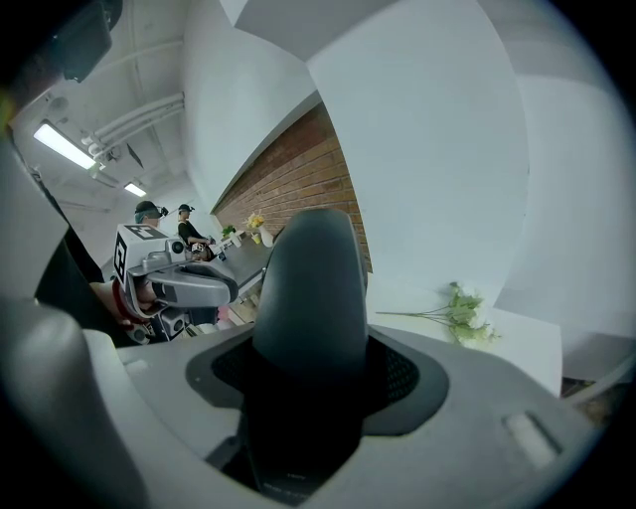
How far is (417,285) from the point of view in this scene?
1.385ft

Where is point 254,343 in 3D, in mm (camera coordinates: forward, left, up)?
(75, 36, -50)

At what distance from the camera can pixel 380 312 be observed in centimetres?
42.4

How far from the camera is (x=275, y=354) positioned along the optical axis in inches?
2.77

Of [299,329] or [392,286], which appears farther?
[392,286]

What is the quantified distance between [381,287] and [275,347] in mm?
494

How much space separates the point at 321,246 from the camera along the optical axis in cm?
9.6

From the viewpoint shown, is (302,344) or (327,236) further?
(327,236)

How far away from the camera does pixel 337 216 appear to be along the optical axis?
10.9cm

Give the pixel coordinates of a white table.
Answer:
[522,342]

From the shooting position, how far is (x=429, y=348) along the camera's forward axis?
2.39 inches

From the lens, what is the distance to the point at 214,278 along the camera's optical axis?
13.7 cm

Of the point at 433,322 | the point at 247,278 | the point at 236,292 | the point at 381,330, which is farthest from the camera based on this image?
the point at 247,278

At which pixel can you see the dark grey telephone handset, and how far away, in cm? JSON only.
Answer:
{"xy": [312, 297], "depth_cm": 8.0}

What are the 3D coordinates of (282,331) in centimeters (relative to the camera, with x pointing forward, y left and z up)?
(7.3, 1.8, -4.0)

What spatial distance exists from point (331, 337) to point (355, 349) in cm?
1.4

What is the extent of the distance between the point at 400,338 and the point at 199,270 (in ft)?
0.743

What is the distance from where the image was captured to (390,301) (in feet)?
1.439

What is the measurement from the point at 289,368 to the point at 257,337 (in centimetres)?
2.5
